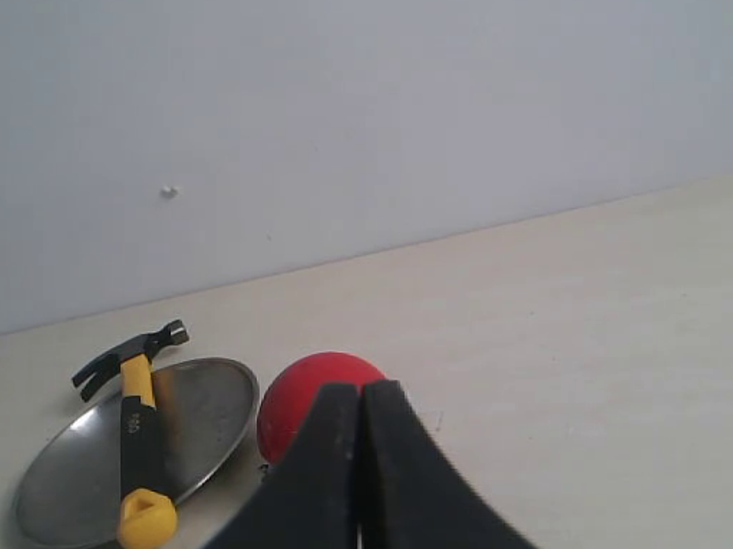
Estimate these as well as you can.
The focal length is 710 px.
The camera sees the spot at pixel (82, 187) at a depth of 77.0cm.
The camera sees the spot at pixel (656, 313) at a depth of 49.7cm.
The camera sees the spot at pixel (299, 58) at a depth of 63.5cm.
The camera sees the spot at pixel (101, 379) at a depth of 65.2cm.
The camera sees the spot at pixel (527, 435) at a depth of 43.8cm.
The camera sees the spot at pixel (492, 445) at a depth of 44.1cm.
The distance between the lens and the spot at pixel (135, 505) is 44.2cm.
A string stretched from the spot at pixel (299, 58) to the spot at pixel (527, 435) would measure 38.8cm.
